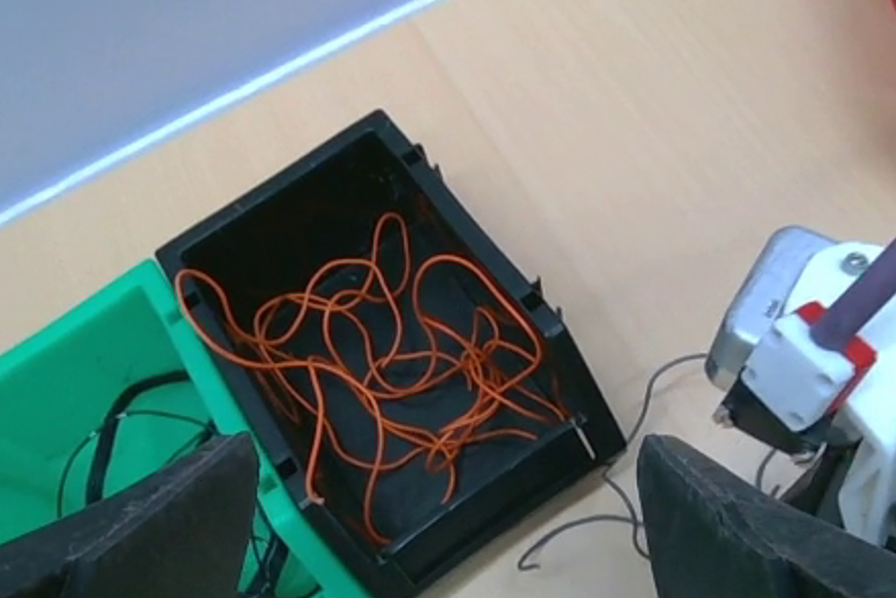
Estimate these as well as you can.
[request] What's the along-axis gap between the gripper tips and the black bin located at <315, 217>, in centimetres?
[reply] 21
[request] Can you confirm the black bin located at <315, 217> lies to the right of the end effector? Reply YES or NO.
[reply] NO
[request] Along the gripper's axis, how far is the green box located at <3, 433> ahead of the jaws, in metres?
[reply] 0.12
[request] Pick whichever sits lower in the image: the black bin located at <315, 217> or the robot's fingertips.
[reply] the robot's fingertips
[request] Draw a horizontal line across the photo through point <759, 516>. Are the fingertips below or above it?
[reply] above
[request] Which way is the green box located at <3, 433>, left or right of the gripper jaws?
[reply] left
